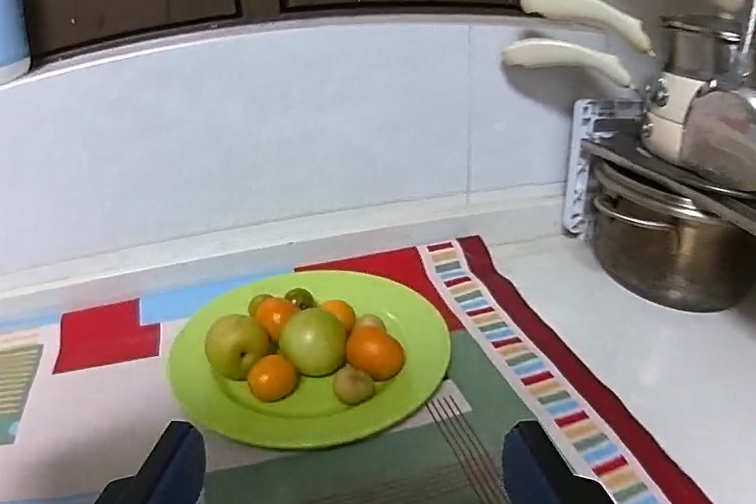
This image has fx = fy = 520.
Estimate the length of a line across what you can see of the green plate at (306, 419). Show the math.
Physical size ≈ 21.7 cm
Edge pixels: (169, 381), (449, 339)
Apparent size = √((449 - 169)² + (381 - 339)²) = 283 px
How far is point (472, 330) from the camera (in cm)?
43.6
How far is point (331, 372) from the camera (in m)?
0.38
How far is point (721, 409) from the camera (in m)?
0.32
